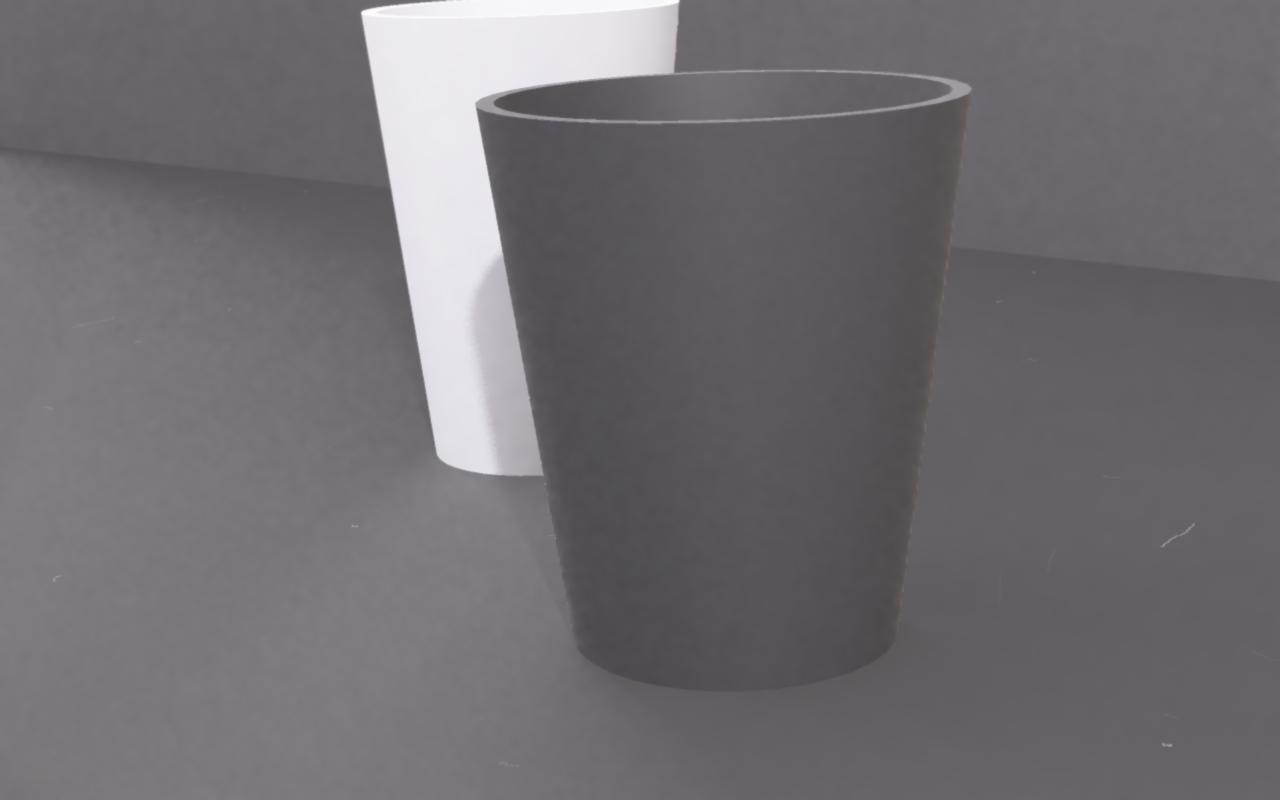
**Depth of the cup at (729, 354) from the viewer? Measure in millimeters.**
309 mm

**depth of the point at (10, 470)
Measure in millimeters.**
474 mm

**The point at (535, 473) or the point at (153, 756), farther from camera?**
The point at (535, 473)

